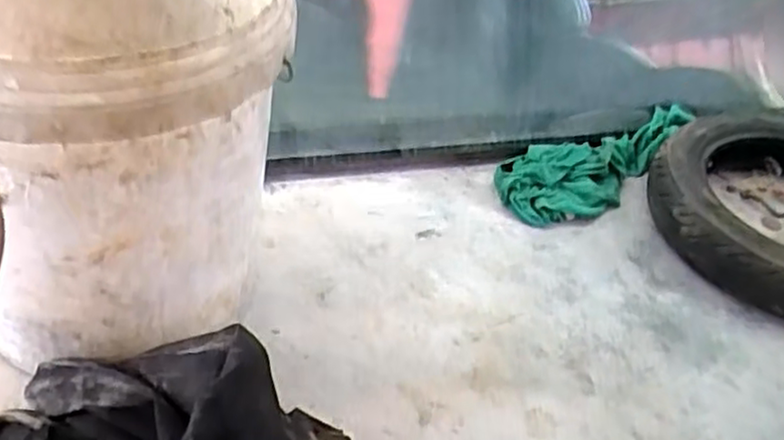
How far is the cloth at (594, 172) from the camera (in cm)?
98.2
